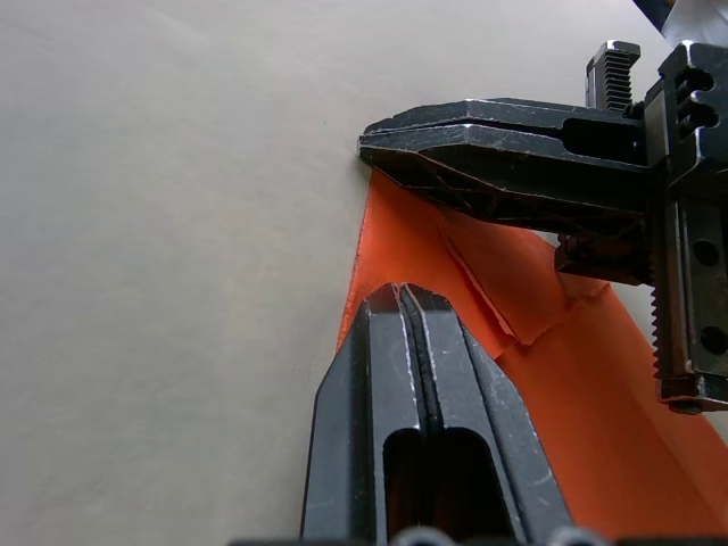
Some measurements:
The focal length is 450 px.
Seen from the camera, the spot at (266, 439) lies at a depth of 8.3 cm.
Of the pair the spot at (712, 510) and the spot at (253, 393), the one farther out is the spot at (712, 510).
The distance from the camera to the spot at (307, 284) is 10.6 cm.
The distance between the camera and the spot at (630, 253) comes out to 13.0 cm.
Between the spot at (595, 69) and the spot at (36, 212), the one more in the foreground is the spot at (36, 212).
